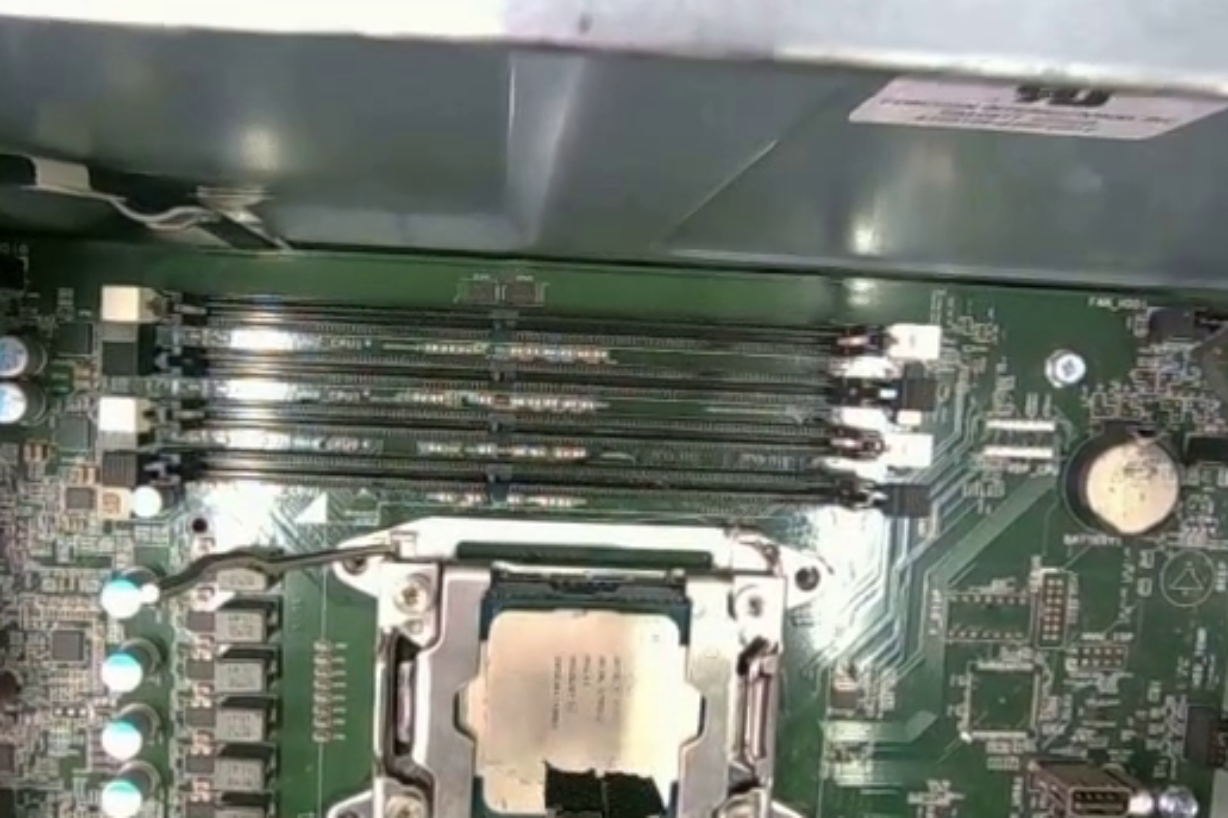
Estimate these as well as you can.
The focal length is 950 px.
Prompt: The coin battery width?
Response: Around 0.023 metres

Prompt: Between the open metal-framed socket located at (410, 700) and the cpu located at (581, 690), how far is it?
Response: Around 0.035 metres

